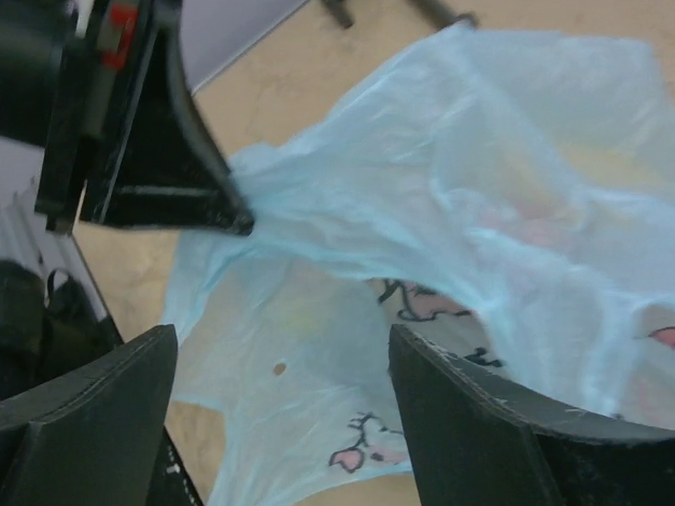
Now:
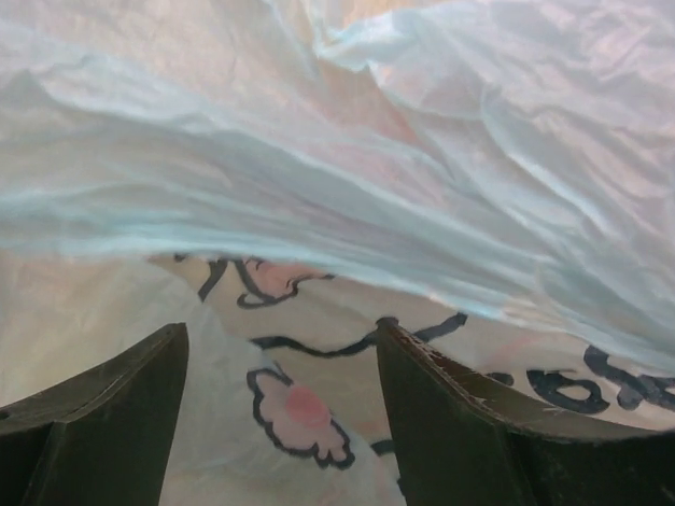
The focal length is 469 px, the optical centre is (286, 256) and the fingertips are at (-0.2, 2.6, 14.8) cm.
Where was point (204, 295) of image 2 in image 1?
[381, 301]
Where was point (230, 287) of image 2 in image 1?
[396, 302]
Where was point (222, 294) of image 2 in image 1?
[390, 303]
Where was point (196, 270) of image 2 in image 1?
[379, 288]
